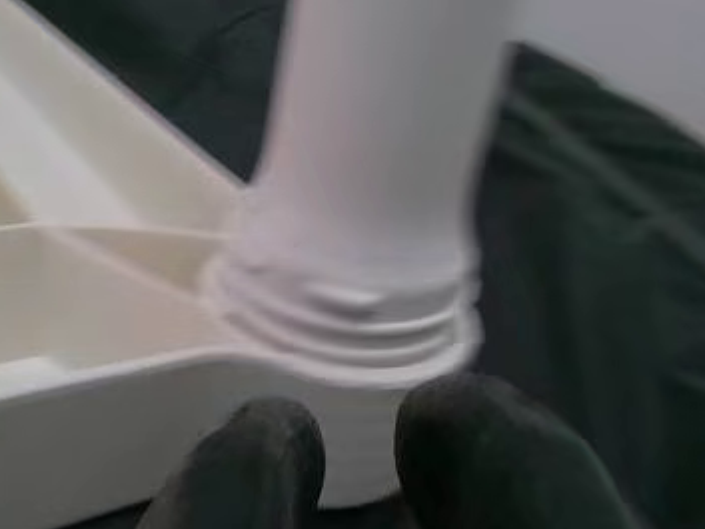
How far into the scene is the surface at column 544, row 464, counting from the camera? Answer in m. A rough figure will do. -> 0.07 m
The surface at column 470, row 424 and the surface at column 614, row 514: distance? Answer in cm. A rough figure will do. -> 2 cm
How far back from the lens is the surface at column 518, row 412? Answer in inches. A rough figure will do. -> 3 in
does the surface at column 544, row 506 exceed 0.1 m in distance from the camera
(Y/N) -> N
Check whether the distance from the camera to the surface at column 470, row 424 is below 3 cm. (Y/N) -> N
